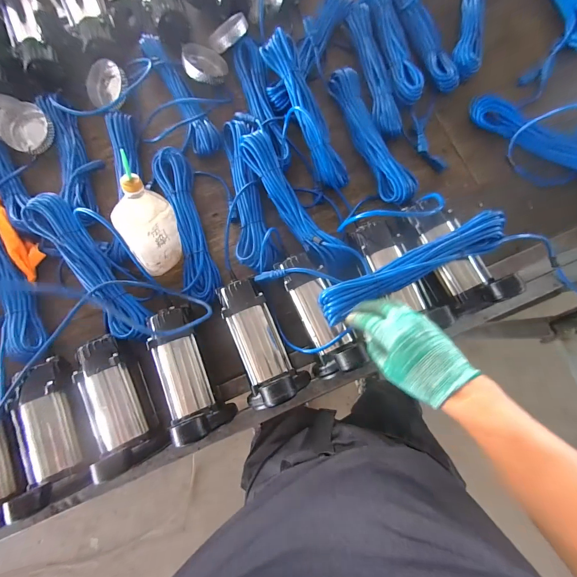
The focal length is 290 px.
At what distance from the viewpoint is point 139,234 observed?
20.12 inches

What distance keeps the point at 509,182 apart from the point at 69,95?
1.04 meters

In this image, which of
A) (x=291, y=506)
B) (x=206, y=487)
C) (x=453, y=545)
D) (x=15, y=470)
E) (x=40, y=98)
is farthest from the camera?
(x=206, y=487)

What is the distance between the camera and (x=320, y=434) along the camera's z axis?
1.532ft

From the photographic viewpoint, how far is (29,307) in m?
0.59

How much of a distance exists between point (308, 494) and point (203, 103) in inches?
30.30

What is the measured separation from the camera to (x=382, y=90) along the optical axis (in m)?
0.67

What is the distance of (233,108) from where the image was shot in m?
0.73

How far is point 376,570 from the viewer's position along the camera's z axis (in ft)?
0.68

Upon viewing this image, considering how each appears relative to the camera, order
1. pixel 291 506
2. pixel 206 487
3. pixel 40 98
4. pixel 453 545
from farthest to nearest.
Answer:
pixel 206 487 > pixel 40 98 > pixel 291 506 > pixel 453 545

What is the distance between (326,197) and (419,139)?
0.24 meters

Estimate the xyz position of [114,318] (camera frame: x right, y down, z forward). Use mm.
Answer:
(-337, 58, 565)

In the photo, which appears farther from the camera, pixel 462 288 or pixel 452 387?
pixel 462 288

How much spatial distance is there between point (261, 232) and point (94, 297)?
35.6 centimetres

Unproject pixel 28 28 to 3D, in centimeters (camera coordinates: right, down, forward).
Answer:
(-61.5, -61.4, 69.0)

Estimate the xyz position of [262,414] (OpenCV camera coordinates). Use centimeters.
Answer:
(-5.0, 24.4, 56.5)

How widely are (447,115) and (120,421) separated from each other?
3.141 feet

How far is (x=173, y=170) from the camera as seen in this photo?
0.64 metres

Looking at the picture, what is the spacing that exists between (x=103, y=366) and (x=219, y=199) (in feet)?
1.38

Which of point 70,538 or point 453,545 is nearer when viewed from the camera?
point 453,545

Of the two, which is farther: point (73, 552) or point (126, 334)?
point (73, 552)

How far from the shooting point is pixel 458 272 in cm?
55.5

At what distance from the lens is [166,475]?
127.4cm
